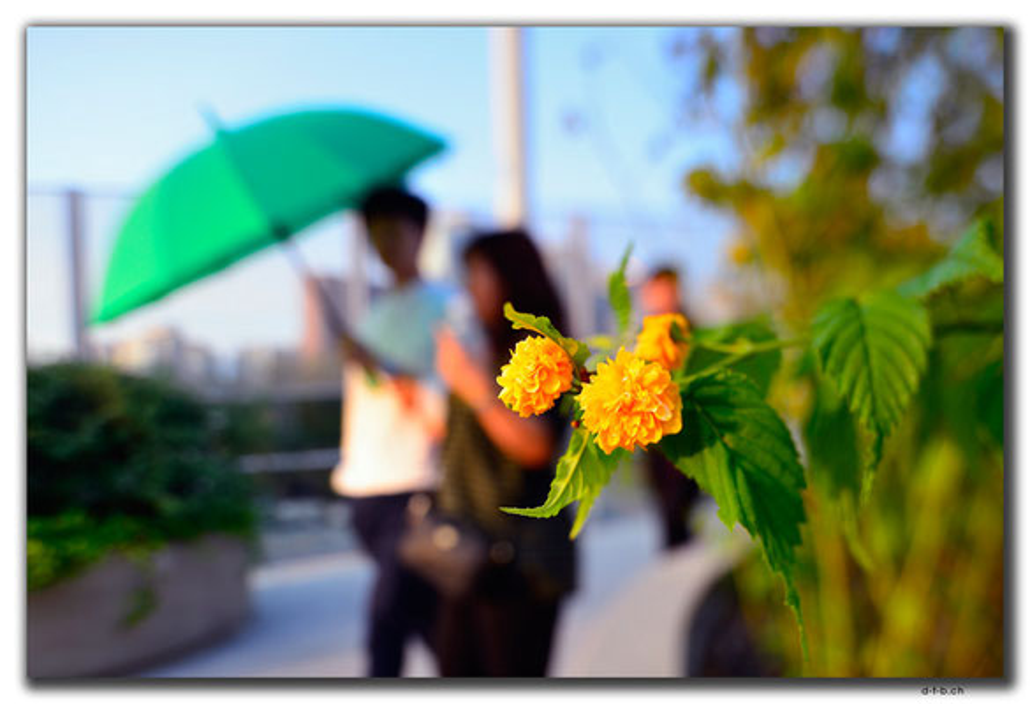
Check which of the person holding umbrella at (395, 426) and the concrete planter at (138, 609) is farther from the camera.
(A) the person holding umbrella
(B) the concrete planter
(B) the concrete planter
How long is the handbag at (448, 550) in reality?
1 ft
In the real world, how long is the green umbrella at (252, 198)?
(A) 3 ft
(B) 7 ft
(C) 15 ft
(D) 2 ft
(A) 3 ft
